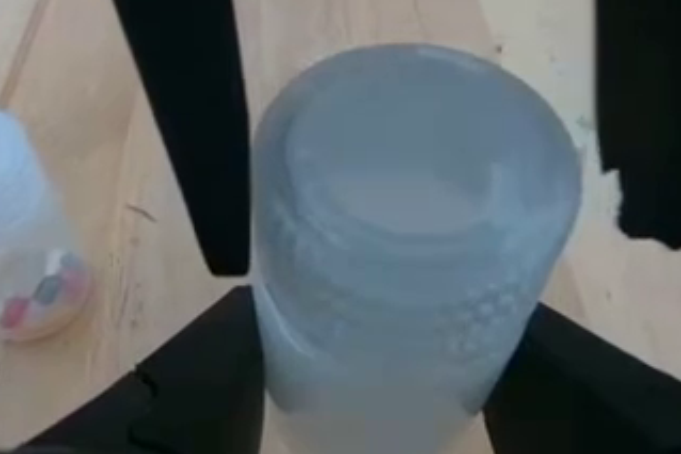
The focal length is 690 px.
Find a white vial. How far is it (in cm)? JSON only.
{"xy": [408, 241], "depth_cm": 6.4}
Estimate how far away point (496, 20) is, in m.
0.289
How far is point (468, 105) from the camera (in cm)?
7.1
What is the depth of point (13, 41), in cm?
28.4
